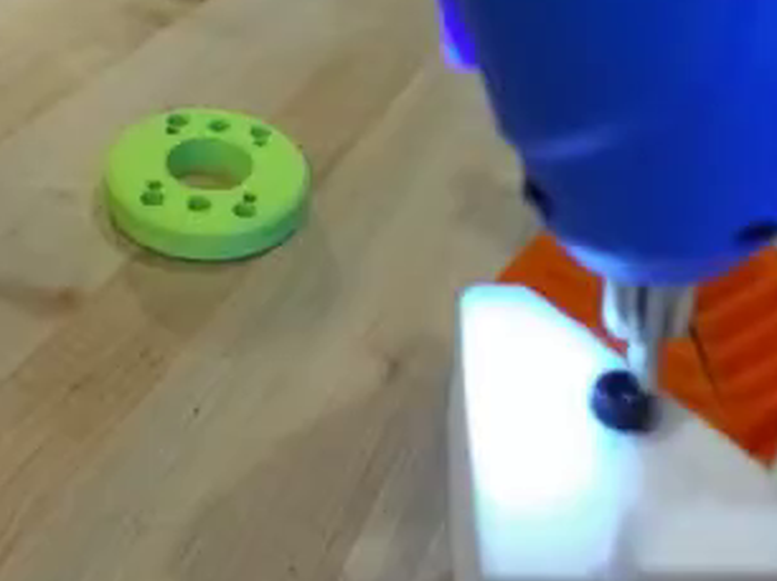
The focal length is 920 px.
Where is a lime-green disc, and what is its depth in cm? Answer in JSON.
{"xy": [206, 186], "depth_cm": 42.1}
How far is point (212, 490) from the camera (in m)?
0.309
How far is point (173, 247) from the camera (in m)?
0.380
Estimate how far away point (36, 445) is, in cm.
30.9
